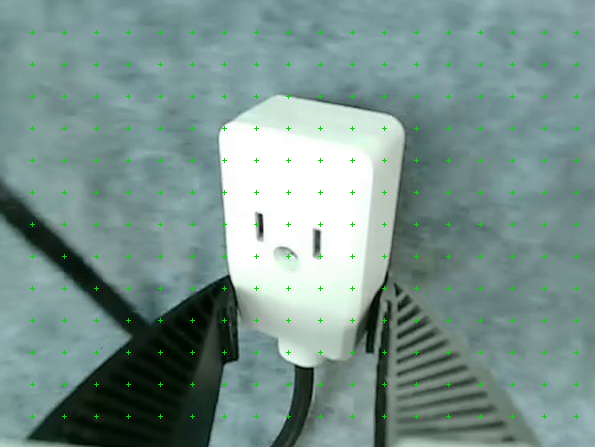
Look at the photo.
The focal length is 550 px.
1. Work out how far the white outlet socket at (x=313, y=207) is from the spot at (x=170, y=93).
Approximately 1.5 in.
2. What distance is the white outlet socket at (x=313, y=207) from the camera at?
It's 4.0 in away.
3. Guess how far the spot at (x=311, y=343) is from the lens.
I'd say 4.8 in.
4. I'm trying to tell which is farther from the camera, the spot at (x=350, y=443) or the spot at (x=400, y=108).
The spot at (x=350, y=443), I'd say.
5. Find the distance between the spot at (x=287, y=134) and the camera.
The camera is 3.8 in from the spot at (x=287, y=134).
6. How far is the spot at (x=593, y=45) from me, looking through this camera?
Roughly 4.4 in.
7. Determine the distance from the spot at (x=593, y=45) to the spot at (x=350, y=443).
approx 4.7 in
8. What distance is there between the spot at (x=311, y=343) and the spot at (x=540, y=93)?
Somewhere around 2.8 in.
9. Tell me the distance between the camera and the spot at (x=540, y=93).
That's 4.6 in.
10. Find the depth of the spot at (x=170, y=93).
The depth is 4.3 in.
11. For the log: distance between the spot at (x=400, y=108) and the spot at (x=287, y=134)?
Close to 1.1 in.
